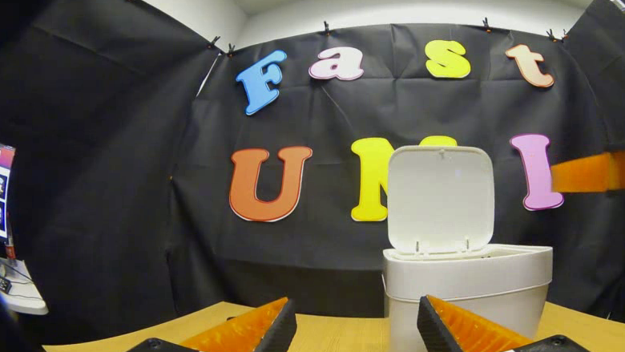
Between the surface at (405, 103) and the surface at (289, 11), the one more in the foreground is the surface at (405, 103).
Between the surface at (402, 136) and the surface at (524, 256), the one more in the foreground is the surface at (524, 256).
Between the surface at (223, 115) and the surface at (163, 228), the one more in the foreground is the surface at (163, 228).
The range from the camera to the surface at (380, 280) is 65.3 cm.
The straight-line distance between the surface at (223, 115) and the surface at (380, 280) is 89.5 cm.
In the real scene, the surface at (289, 11) and the surface at (402, 136) are separated by 138.9 cm, point to point.
The distance separating the surface at (163, 228) and the surface at (524, 256) is roughly 98.7 cm.
